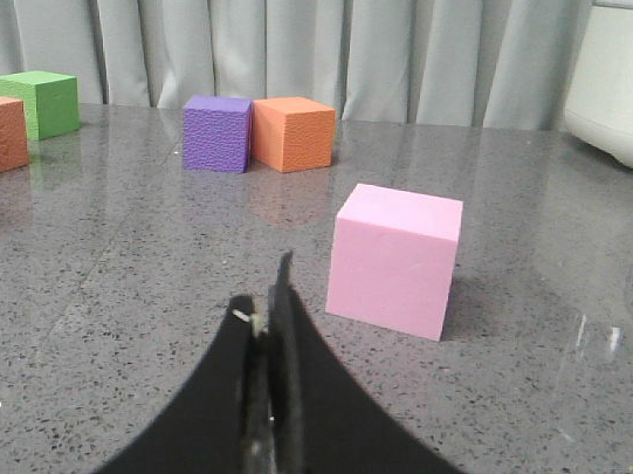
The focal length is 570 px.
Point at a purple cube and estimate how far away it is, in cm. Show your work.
Pixel: (215, 122)
Opposite edges: (217, 97), (217, 170)
Size in the image = 170 - 97 = 73 px
True size: about 7.2 cm
Distance from the camera = focal length * true size / size in the image = 570 * 7.2 / 73 = 56.2 cm
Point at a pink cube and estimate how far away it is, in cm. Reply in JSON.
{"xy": [394, 237], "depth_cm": 29.6}
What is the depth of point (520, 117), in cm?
77.0
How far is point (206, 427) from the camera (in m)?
0.07
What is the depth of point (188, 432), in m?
0.07
